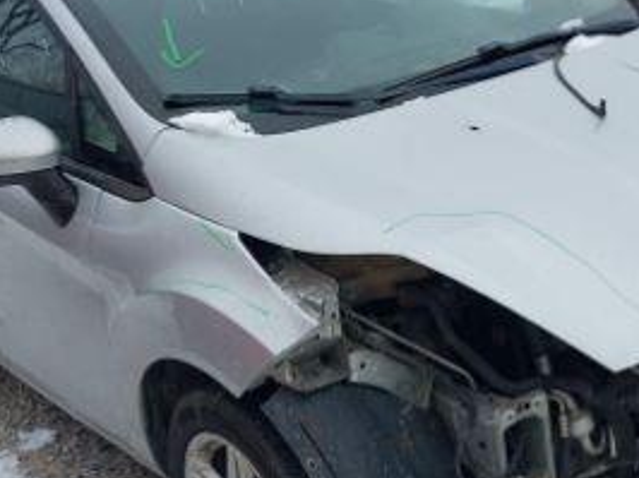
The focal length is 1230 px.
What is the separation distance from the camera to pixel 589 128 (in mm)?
2924

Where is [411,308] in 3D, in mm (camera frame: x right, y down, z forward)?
(211, 160, 2821)

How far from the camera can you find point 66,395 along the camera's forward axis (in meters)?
3.64

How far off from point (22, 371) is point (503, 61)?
70.4 inches

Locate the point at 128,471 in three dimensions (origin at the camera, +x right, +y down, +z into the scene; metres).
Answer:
(-0.63, 0.77, 4.02)

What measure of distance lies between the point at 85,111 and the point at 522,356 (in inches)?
51.1

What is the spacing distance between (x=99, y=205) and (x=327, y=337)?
0.82 m

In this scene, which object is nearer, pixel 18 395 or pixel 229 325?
pixel 229 325

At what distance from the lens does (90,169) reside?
3.19 m

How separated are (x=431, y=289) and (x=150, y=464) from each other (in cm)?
103

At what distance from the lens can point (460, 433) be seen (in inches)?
107

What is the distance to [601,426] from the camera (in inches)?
105

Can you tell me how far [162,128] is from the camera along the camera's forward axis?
300 cm

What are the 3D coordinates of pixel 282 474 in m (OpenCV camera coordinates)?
(-0.08, 0.52, 2.69)

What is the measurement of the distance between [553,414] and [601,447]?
0.15 meters

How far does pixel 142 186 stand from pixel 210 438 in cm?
63

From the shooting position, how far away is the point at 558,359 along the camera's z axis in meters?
2.68

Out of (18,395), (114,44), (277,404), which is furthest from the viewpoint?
(18,395)

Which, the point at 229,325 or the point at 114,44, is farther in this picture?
the point at 114,44

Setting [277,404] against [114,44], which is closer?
[277,404]

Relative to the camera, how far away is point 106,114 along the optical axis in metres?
3.13

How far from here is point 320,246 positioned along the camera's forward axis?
2.57 meters

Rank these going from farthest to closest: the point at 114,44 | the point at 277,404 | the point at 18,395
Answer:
1. the point at 18,395
2. the point at 114,44
3. the point at 277,404
